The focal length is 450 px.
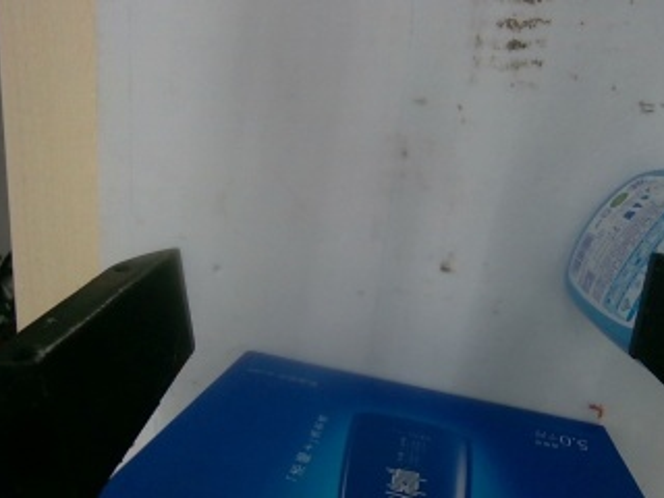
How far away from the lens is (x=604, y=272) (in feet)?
0.675

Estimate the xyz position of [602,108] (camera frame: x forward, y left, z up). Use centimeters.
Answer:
(24.2, -15.3, 7.9)

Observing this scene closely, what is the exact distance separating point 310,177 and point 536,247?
148 millimetres

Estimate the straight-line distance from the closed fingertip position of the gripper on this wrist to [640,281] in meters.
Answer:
0.127

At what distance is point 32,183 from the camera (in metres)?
0.348

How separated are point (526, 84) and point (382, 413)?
0.208 meters

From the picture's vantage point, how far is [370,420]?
0.256 metres

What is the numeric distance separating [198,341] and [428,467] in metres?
0.191

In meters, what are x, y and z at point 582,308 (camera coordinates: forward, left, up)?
(0.233, -0.135, -0.032)

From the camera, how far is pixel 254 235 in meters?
0.309

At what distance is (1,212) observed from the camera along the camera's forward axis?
1.191 metres

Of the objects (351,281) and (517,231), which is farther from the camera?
(351,281)

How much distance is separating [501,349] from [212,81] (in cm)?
25.3

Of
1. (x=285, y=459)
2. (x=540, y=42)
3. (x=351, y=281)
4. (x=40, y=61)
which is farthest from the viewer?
(x=40, y=61)

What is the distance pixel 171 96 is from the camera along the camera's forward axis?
30.2 cm

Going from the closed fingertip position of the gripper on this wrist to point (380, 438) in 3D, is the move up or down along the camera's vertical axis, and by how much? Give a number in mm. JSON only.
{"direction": "down", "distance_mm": 94}

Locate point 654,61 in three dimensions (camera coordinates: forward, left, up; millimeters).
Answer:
(231, -176, 103)

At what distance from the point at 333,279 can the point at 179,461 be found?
0.139 meters

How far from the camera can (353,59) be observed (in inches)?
10.60

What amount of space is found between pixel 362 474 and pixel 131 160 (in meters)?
0.250

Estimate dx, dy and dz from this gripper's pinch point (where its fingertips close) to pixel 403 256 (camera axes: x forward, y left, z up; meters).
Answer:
(0.175, -0.028, 0.003)

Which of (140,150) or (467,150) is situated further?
(140,150)

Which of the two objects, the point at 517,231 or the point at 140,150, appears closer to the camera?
the point at 517,231

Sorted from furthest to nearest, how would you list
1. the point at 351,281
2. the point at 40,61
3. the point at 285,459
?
the point at 40,61, the point at 351,281, the point at 285,459

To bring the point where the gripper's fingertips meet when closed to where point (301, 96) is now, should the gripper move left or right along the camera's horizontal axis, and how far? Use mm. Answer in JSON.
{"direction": "left", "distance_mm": 36}

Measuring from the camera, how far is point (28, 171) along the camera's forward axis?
34.6 centimetres

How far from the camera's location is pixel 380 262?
0.958 feet
